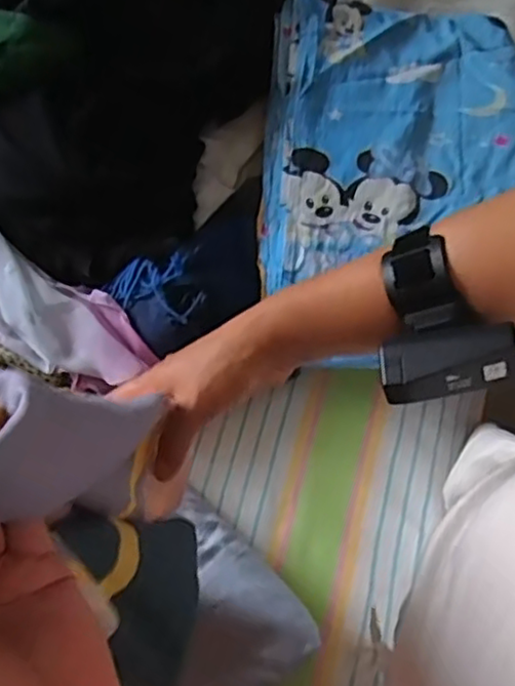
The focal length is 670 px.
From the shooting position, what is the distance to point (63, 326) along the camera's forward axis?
2.232ft

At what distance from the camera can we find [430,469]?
0.735 m

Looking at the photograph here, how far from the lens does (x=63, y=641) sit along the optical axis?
0.257m

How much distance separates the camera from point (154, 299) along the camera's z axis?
0.679m

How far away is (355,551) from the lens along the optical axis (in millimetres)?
689

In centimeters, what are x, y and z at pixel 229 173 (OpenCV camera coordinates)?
(-3.5, -20.3, 80.0)

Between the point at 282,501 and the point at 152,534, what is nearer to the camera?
the point at 152,534

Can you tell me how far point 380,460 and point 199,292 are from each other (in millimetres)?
256

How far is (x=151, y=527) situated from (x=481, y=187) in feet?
1.705

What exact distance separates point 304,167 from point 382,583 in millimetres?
437

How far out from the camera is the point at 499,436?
1.970 feet

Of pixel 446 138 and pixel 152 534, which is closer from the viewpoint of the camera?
pixel 152 534

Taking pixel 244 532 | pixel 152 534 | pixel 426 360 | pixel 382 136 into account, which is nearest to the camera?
pixel 426 360

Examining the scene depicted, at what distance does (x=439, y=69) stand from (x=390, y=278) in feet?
1.754

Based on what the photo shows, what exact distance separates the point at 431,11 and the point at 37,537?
0.877 m

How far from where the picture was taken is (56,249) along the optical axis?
0.696m

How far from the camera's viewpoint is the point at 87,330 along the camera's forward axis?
67.7 cm

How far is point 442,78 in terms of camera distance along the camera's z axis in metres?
0.813

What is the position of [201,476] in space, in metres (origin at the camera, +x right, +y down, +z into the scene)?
(-0.059, 0.137, 0.700)

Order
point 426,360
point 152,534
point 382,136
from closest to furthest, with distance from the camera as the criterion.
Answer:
point 426,360
point 152,534
point 382,136

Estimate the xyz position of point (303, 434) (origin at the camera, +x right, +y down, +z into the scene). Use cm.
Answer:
(4.6, 9.5, 72.0)

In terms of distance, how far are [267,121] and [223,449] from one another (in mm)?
397

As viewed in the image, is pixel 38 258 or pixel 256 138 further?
pixel 256 138
